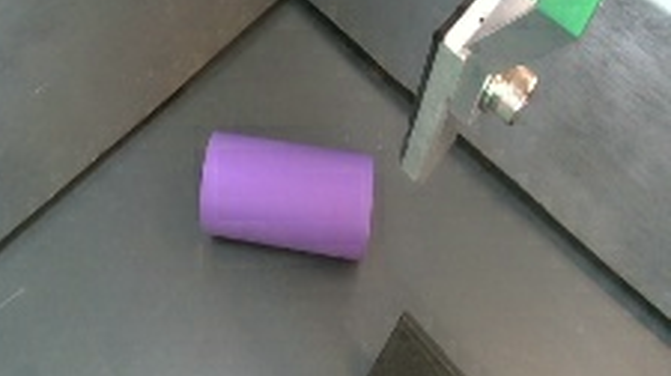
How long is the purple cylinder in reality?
Roughly 0.100 m
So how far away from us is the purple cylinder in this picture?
Roughly 0.273 m
